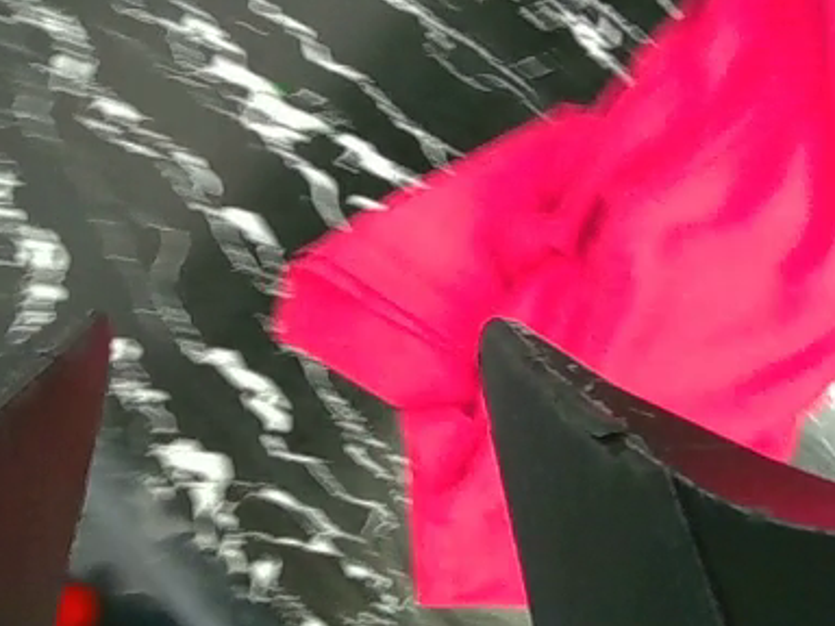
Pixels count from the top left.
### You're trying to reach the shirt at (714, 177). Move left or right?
right

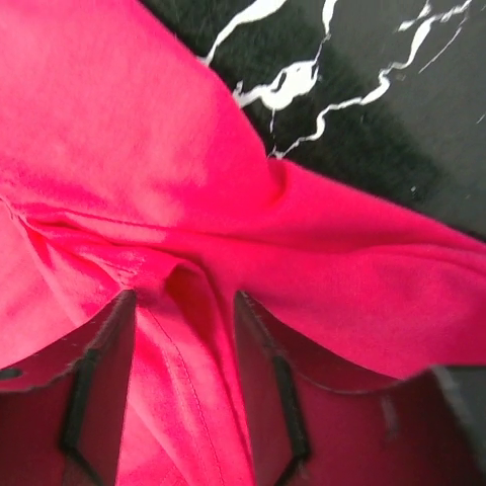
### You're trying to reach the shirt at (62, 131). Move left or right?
left

